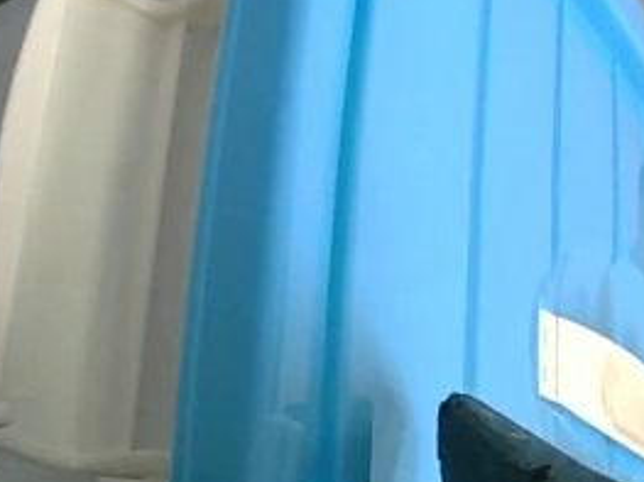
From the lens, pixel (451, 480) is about 14.2 cm away.
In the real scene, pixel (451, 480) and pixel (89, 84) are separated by 8.0 cm, point to point.
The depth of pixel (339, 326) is 13.0 cm.
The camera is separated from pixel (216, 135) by 12.6 cm.
